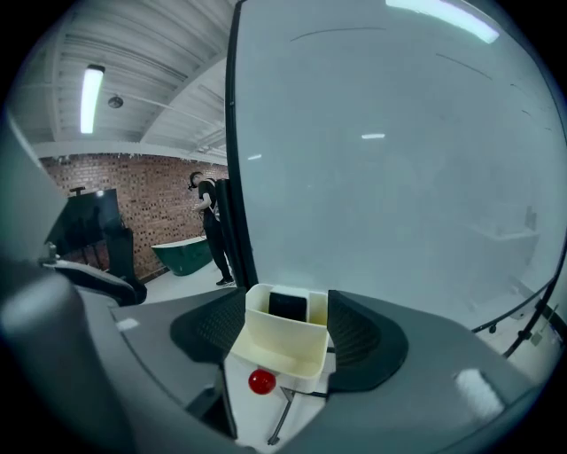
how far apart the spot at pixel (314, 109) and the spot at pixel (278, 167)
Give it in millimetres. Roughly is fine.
76 millimetres.

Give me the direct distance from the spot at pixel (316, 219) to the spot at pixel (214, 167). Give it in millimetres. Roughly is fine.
3794 millimetres.

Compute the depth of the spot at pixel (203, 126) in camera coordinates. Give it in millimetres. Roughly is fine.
1873 millimetres.

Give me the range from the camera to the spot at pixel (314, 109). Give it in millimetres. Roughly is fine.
115 millimetres.

